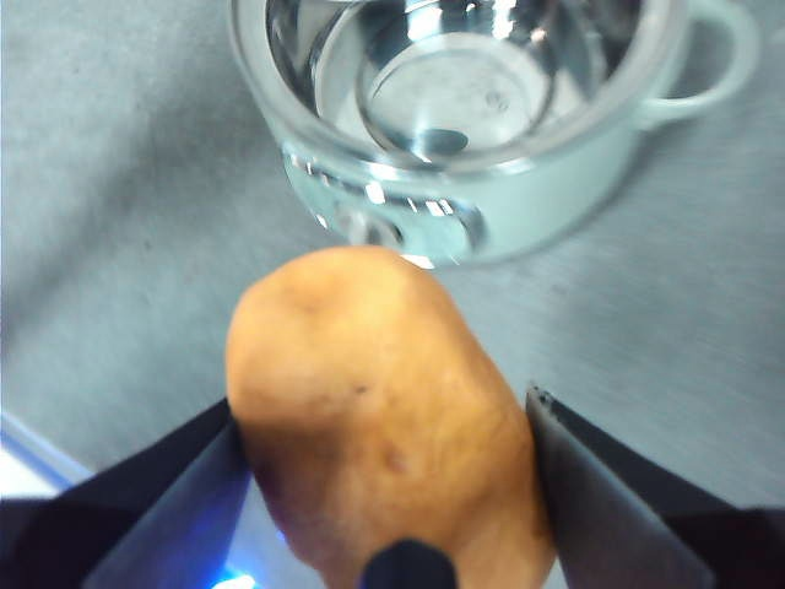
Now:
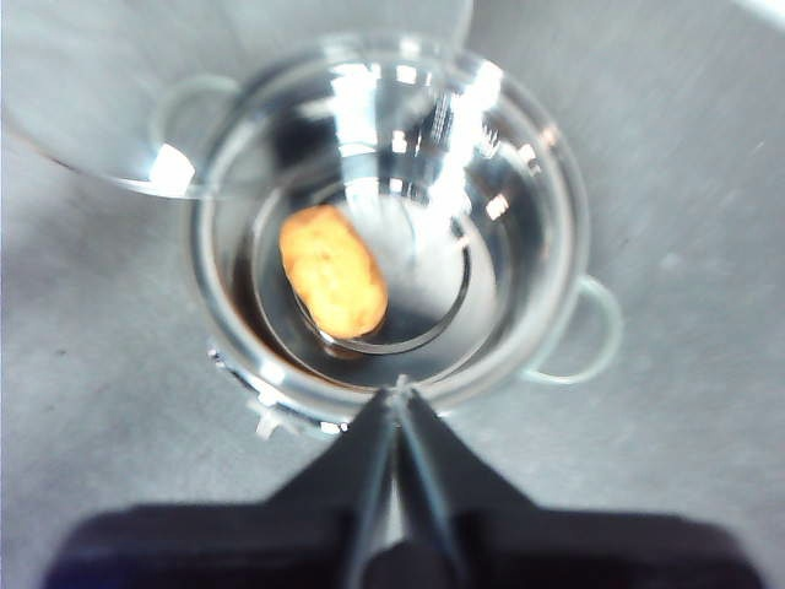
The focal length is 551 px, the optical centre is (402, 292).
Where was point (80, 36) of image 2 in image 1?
out of view
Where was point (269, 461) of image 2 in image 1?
hidden
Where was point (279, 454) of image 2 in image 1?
hidden
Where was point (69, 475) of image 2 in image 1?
[171, 363]
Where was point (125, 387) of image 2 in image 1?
[213, 271]
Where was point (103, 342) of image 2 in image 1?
[186, 233]
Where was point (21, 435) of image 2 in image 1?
[120, 332]
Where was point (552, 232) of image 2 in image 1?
out of view
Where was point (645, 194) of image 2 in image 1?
out of view
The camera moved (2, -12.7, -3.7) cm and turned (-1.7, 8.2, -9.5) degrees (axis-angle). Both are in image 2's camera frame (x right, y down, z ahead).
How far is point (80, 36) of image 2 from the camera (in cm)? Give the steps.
In image 1: out of view, so can't triangulate
Estimated depth ≈ 48.9 cm
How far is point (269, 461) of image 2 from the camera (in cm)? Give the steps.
In image 1: hidden, so can't triangulate
Estimated depth ≈ 41.3 cm
